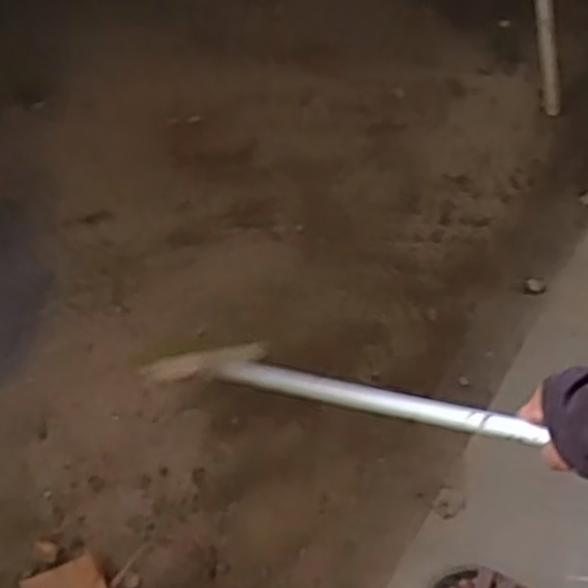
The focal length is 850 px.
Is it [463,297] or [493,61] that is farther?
[493,61]

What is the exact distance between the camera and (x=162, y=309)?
4.688 ft

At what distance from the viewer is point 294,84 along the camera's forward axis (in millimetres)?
1520

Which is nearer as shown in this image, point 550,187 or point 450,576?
point 450,576

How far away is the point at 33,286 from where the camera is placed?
1444mm

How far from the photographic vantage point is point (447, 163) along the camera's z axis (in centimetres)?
151.6

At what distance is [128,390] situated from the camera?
137.2 cm

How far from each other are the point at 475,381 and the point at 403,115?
512 millimetres

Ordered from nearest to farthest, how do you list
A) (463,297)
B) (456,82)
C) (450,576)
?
1. (450,576)
2. (463,297)
3. (456,82)

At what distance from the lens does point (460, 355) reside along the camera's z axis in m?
1.339

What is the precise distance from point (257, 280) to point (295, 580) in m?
0.493

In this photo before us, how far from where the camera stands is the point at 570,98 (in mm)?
1523

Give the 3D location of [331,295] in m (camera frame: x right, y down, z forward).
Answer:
(0.064, 0.003, 1.429)

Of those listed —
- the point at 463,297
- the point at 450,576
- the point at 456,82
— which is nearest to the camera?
the point at 450,576

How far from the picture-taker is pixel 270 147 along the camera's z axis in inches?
58.93

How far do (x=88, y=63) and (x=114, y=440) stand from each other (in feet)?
2.185

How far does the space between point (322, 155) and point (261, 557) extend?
0.695 metres

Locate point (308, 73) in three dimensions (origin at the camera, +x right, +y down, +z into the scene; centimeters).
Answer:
(2.7, -38.6, 153.0)

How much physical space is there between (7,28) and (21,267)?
1.490ft

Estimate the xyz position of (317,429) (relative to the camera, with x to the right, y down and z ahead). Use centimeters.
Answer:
(3.8, 21.5, 133.3)

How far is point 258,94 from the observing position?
4.902 ft

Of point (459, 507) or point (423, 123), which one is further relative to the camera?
point (423, 123)

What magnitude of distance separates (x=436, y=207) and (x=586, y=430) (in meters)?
0.987
